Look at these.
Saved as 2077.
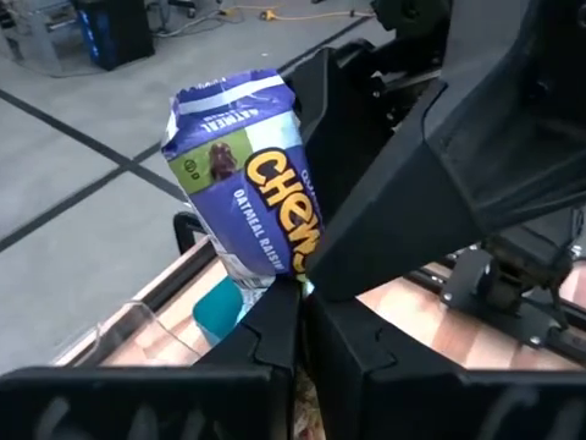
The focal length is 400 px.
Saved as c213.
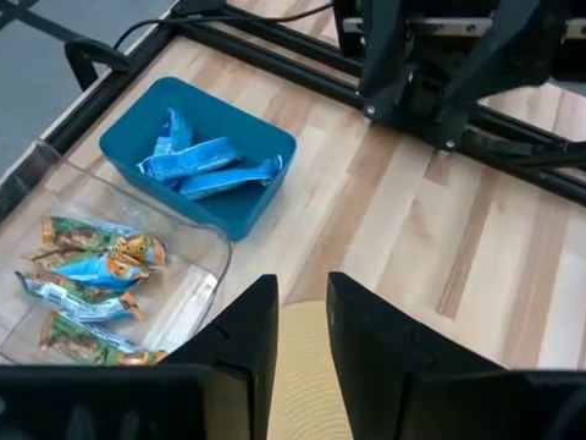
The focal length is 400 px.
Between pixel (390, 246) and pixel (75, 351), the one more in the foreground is pixel (75, 351).
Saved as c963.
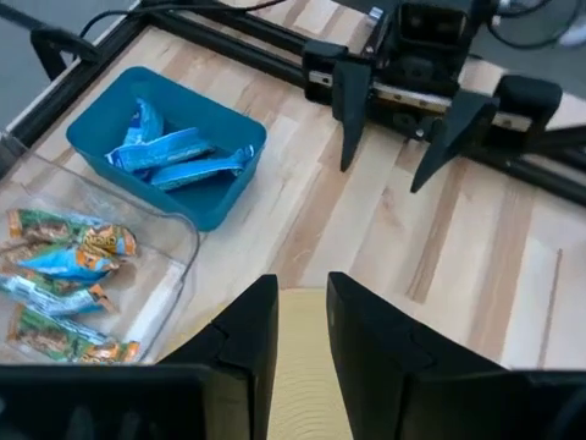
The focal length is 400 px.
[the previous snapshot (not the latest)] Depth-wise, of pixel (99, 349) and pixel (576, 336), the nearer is pixel (99, 349).
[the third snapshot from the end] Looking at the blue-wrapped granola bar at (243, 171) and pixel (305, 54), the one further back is pixel (305, 54).
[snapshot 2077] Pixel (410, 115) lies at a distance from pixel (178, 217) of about 2 ft.
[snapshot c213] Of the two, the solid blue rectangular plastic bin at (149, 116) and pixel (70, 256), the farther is the solid blue rectangular plastic bin at (149, 116).
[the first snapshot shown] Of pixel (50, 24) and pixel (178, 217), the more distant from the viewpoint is pixel (50, 24).
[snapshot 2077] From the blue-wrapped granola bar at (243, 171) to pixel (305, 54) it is 11 ft.
